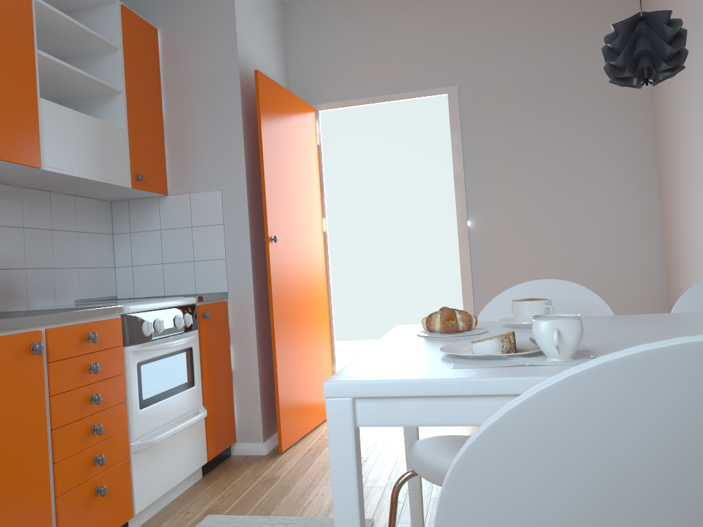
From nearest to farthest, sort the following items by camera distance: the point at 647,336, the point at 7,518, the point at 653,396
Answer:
the point at 653,396, the point at 647,336, the point at 7,518

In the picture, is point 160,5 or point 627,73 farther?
point 160,5

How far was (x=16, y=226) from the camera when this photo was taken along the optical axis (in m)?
2.71

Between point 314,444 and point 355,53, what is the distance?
2.49 m

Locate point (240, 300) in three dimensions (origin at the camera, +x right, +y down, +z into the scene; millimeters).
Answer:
(-493, 232, 3240)

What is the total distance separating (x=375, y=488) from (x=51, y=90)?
7.72ft

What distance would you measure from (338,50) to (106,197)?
6.00 ft

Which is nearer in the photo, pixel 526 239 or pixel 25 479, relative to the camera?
pixel 25 479

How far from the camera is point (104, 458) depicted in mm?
2078

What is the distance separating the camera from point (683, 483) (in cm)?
48

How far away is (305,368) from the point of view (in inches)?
140

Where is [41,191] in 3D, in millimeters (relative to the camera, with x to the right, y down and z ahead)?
(-1383, -311, 2884)

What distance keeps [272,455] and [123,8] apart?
2.39 metres

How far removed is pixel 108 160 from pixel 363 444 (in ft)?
6.35

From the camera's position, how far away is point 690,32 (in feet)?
9.57

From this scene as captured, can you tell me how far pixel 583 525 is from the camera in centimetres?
50

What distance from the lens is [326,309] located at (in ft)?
13.0

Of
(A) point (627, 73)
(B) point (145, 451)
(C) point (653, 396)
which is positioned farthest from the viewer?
(B) point (145, 451)

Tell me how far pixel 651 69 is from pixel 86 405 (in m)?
1.91

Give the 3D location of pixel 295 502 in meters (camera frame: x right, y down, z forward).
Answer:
(-0.15, 1.01, 2.49)

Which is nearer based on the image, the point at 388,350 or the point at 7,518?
the point at 388,350

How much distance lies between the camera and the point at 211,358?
3.01 m

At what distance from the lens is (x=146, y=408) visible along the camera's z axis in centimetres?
241
